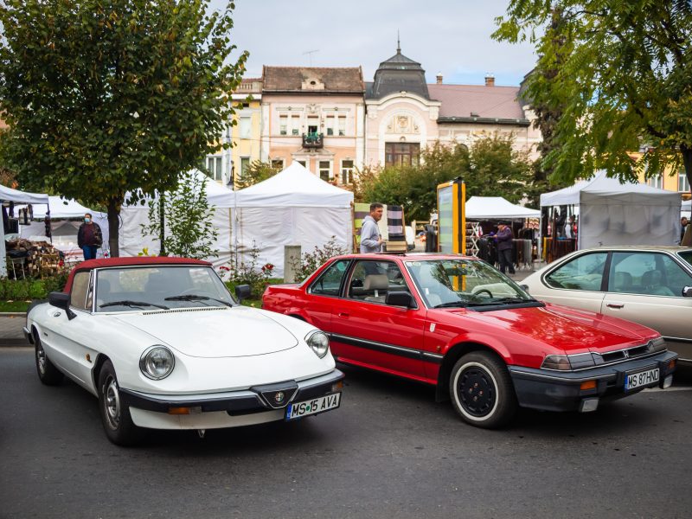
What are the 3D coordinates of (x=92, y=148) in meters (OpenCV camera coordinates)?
(-3.92, -1.72, 10.13)

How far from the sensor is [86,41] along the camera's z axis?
9912mm

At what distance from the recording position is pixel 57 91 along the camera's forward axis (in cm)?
1006

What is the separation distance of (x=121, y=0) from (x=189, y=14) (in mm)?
1020

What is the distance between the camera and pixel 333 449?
4757 mm

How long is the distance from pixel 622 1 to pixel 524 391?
794 centimetres

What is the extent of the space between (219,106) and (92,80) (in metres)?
1.96

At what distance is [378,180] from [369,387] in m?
33.0

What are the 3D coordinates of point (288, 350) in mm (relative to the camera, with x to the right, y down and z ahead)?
(-428, 680, 4839)

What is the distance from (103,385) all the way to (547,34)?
12.0 meters

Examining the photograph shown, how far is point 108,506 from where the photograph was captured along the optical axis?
3.71 metres

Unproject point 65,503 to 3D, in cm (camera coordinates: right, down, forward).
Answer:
(-160, 140, 374)

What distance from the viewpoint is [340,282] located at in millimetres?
6909

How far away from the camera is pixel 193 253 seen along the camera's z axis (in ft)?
42.3

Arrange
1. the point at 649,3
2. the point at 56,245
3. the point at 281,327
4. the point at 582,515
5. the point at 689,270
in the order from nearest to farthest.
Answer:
the point at 582,515 → the point at 281,327 → the point at 689,270 → the point at 649,3 → the point at 56,245

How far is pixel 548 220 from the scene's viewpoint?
2563cm

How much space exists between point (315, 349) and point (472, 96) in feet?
172

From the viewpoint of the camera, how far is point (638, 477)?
413cm

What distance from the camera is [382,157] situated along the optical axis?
49.6 meters

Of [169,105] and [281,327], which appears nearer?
[281,327]

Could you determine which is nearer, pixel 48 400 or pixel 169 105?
pixel 48 400

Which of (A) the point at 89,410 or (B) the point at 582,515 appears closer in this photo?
(B) the point at 582,515

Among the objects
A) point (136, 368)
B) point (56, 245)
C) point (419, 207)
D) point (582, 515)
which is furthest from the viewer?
point (419, 207)
